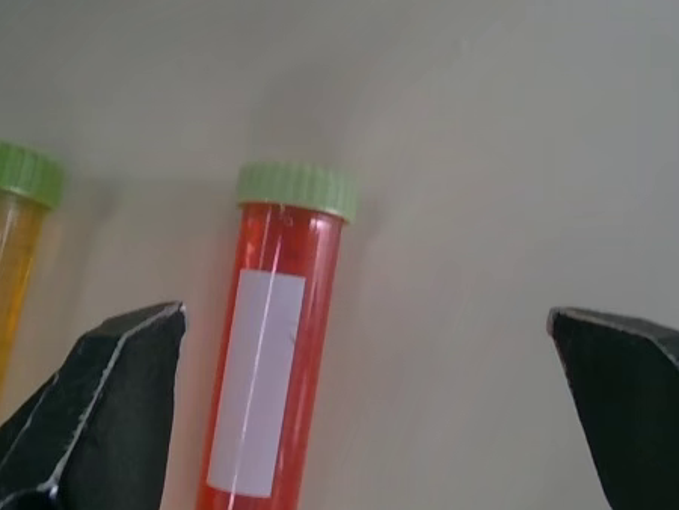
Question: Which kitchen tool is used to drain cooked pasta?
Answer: A colander

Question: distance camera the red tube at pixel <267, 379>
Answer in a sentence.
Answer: It's roughly 16.4 cm from the lens.

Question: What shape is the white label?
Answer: The white label is a long, narrow rectangle.

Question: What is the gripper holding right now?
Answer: Nothing

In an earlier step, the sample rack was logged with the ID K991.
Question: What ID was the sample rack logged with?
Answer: The sample rack was logged with the ID K991.

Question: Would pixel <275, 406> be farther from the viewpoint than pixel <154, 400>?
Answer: Yes.

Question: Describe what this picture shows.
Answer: A red tube with a green cap and a blank white label lies on a pale surface between two dark gripper fingers, with part of a yellow-orange tube with a green cap at the left edge.

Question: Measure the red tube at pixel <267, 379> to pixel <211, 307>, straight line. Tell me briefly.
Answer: Approximately 3.5 cm.

